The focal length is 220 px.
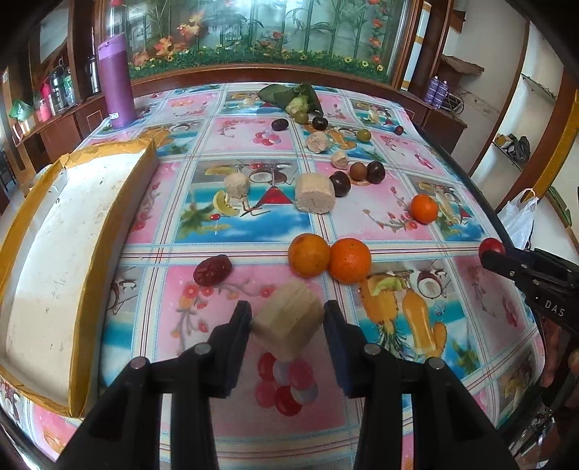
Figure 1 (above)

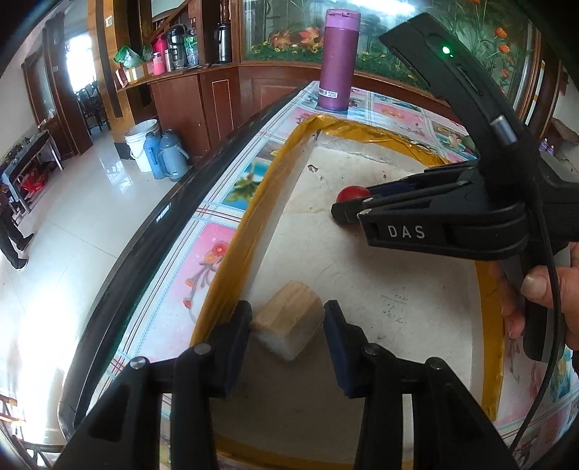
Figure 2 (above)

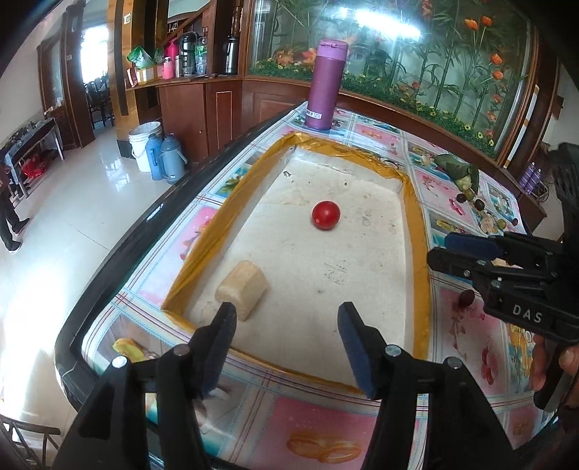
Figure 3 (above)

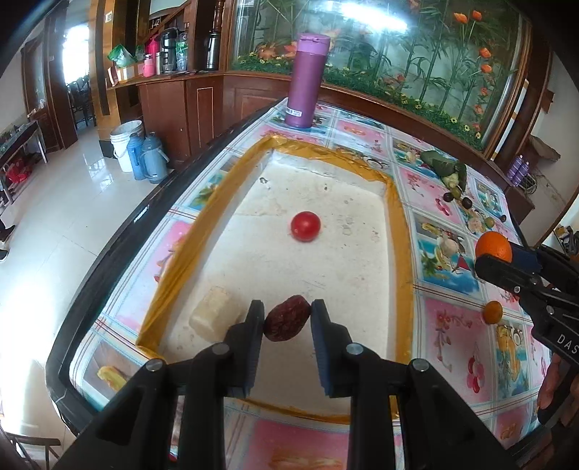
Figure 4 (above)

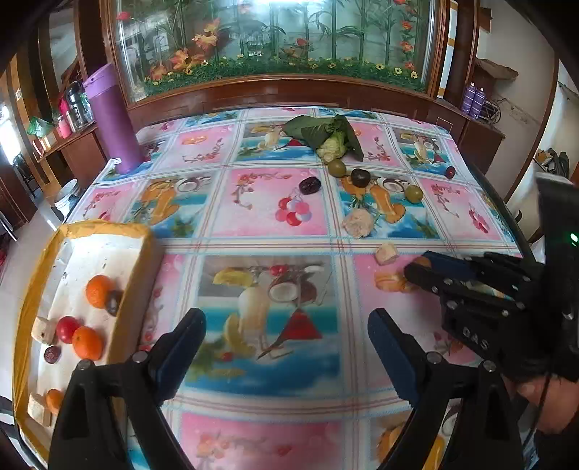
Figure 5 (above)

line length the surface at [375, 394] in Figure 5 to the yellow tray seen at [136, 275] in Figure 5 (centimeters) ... 22
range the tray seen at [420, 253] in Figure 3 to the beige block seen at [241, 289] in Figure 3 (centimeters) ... 17
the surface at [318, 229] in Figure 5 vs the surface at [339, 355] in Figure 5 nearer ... surface at [339, 355] in Figure 5
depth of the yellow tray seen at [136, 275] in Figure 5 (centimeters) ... 16
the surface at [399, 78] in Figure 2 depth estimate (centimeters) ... 83
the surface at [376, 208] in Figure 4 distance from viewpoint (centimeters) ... 29
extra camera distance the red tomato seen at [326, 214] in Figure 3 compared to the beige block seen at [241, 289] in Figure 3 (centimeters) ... 8
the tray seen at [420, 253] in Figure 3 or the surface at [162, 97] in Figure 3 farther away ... surface at [162, 97] in Figure 3
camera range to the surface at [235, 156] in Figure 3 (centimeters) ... 32
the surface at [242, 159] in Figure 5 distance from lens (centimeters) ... 32
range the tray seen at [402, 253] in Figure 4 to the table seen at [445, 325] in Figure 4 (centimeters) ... 10
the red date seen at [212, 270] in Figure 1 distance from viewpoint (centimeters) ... 15
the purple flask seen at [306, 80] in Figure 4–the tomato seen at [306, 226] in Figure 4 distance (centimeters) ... 34
